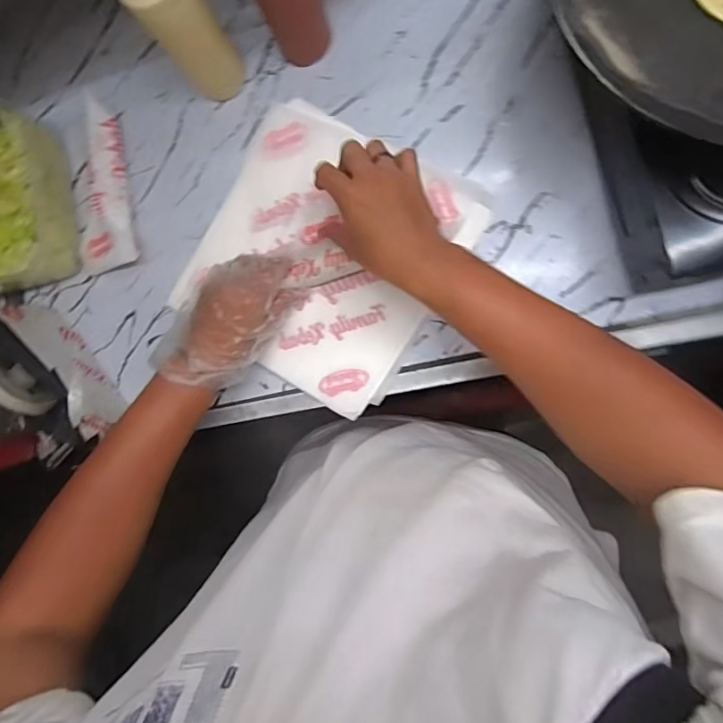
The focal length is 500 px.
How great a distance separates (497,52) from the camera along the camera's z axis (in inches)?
19.36

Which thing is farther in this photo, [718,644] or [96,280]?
[96,280]

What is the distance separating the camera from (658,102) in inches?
13.96

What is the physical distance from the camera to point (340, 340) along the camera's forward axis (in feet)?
1.731

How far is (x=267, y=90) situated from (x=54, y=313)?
1.190ft

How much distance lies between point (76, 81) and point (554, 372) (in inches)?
24.11

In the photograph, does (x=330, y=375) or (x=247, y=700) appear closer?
(x=247, y=700)

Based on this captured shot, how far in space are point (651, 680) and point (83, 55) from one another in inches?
29.24

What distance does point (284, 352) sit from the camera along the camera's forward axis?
1.749ft

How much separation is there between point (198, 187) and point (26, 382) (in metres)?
0.281

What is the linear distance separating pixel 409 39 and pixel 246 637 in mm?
547

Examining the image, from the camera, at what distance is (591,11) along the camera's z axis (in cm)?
35.7

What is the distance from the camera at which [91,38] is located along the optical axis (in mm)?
536

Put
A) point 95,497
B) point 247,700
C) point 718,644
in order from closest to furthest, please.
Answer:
1. point 247,700
2. point 718,644
3. point 95,497

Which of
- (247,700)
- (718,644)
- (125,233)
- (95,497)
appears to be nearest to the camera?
(247,700)

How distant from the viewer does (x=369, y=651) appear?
0.256 meters

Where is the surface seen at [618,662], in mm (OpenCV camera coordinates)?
(105, 124, 234)

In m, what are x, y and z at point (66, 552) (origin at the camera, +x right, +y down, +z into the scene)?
(-0.225, 0.143, 0.371)

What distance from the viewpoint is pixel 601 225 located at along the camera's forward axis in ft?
1.615

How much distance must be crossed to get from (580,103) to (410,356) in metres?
0.293

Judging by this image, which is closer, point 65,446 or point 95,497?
point 95,497

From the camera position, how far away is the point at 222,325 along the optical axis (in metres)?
0.453

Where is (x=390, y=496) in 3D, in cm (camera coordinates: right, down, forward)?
(1.9, 9.8, 38.5)
